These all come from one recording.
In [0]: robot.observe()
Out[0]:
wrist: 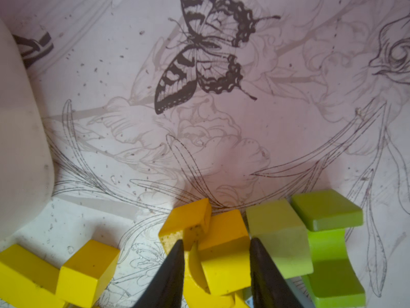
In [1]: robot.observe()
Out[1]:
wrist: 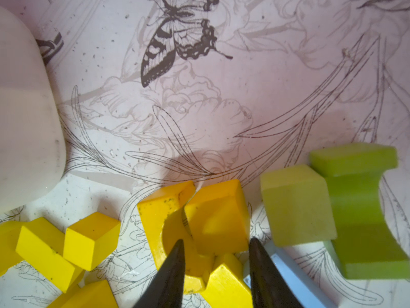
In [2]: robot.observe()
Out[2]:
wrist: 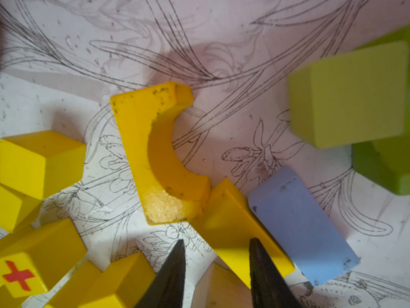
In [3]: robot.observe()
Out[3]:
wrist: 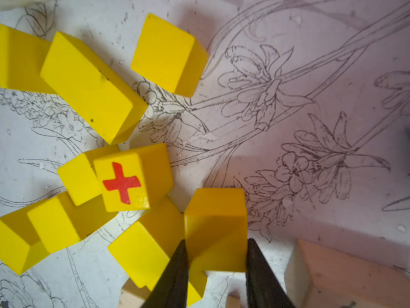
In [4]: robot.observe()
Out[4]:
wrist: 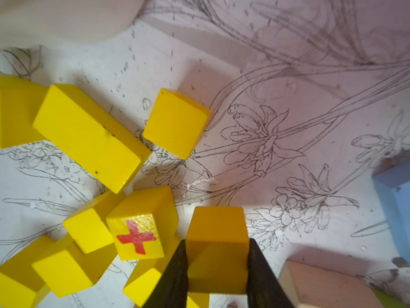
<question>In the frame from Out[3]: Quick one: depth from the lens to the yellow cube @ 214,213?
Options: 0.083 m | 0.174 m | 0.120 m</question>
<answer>0.083 m</answer>
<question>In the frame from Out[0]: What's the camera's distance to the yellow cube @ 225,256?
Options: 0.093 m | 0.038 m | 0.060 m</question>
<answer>0.093 m</answer>
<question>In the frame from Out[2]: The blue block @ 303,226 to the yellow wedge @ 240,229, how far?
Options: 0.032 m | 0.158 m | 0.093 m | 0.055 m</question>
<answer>0.032 m</answer>
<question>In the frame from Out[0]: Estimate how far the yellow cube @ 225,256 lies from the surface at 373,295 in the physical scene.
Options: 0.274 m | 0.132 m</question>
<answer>0.132 m</answer>
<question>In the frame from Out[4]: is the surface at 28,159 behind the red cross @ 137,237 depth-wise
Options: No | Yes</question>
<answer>Yes</answer>
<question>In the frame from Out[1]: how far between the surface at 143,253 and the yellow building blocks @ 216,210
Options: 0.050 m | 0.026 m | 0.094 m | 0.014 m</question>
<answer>0.094 m</answer>
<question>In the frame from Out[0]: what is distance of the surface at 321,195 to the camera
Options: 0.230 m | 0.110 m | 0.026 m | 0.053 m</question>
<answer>0.110 m</answer>
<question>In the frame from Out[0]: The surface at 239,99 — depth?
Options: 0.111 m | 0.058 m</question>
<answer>0.111 m</answer>
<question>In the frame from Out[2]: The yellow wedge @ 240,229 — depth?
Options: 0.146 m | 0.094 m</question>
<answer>0.094 m</answer>
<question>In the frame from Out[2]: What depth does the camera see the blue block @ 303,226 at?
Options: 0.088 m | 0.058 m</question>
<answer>0.088 m</answer>
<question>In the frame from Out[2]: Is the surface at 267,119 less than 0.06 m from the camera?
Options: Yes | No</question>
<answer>No</answer>
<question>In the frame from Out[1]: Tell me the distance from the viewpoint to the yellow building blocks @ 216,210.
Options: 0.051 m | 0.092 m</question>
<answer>0.092 m</answer>
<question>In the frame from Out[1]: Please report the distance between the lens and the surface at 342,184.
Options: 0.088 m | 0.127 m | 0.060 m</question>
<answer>0.088 m</answer>
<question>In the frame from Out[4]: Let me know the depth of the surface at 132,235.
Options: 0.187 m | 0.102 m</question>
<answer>0.102 m</answer>
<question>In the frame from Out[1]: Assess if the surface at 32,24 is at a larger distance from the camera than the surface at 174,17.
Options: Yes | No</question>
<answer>Yes</answer>
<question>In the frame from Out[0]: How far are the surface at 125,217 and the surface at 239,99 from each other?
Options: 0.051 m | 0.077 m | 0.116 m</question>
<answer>0.116 m</answer>
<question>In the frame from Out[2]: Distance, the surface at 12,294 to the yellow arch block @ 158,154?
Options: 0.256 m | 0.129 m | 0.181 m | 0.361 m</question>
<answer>0.129 m</answer>
